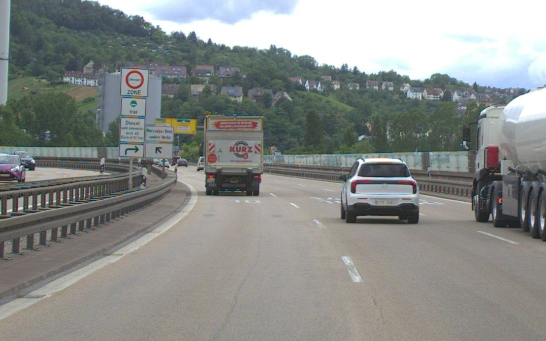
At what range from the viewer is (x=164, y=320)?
16.4 m

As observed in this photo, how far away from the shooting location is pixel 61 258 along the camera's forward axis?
2440 cm

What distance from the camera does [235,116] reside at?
73.7 m

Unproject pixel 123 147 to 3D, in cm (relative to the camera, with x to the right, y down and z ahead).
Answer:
(-436, -65, 4939)

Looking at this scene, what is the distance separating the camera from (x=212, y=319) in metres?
16.5

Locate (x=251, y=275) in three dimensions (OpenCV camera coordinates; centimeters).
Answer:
(-29, 142, 2284)

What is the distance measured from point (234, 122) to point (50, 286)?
5330cm

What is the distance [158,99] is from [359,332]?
34588mm

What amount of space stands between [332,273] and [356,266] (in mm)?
1916

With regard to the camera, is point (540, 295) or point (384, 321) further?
point (540, 295)

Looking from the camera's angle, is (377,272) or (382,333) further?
(377,272)

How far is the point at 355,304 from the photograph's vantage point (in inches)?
721

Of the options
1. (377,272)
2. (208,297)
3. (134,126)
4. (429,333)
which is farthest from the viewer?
(134,126)

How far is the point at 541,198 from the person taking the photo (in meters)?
36.2

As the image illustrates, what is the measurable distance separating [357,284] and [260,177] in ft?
175

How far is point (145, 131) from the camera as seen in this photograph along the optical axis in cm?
4947

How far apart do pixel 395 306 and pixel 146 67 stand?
3429 centimetres

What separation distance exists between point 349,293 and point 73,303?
3.56 meters

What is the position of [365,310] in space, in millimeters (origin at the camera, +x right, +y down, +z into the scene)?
(969, 1455, 17643)

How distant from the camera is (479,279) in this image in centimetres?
2250

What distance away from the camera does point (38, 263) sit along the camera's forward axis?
2312 cm

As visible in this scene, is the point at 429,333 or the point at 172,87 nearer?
the point at 429,333

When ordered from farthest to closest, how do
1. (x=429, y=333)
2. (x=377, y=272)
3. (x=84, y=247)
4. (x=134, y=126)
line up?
(x=134, y=126) → (x=84, y=247) → (x=377, y=272) → (x=429, y=333)
